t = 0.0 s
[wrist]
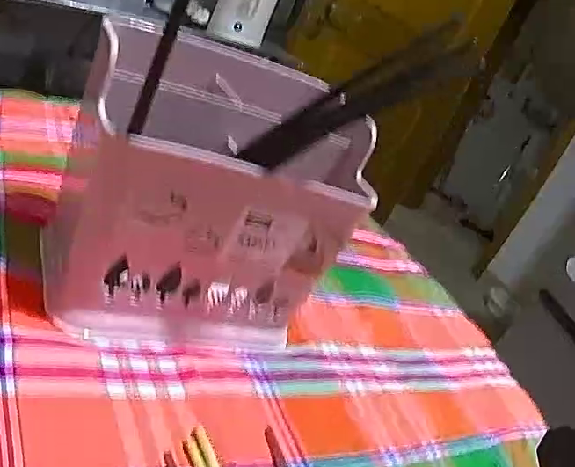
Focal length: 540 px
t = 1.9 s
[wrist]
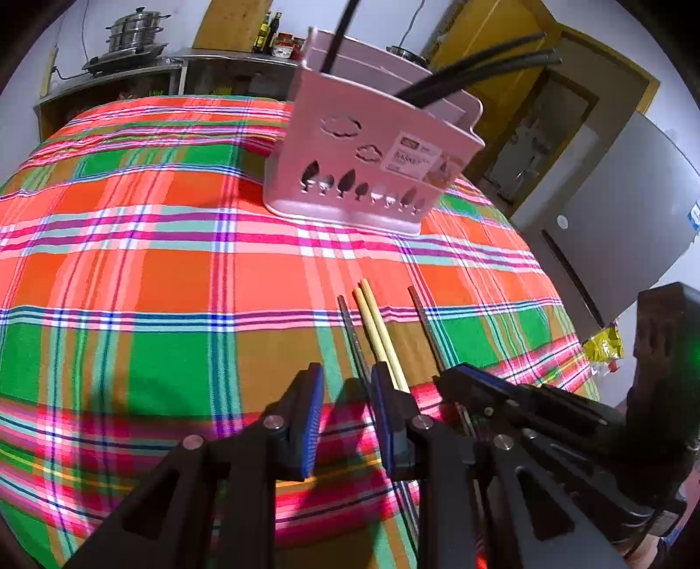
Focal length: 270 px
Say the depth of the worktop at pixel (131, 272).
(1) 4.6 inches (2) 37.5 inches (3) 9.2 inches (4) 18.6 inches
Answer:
1
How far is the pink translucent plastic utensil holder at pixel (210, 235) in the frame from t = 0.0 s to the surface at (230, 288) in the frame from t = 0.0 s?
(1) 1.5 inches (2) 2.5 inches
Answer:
1
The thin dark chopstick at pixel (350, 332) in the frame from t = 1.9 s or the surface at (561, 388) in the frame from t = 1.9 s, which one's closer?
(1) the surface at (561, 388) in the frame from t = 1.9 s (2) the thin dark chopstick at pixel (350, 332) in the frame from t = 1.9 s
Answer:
2
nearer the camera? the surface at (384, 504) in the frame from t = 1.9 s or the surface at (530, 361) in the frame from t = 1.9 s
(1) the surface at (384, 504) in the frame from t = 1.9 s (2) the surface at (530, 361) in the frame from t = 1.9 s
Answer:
1
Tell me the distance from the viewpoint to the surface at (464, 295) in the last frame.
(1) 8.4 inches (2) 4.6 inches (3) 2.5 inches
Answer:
1
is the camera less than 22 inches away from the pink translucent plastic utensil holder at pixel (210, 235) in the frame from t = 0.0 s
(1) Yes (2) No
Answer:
1
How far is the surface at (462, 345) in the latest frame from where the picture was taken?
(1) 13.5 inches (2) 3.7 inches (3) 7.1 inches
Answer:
3
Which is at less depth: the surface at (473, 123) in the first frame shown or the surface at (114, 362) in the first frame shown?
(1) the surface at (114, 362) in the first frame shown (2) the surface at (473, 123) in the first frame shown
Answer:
1
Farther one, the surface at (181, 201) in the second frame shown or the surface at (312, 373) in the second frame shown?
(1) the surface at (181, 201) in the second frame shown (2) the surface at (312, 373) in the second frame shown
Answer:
1
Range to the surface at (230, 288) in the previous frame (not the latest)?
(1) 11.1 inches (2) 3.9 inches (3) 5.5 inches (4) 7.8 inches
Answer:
1
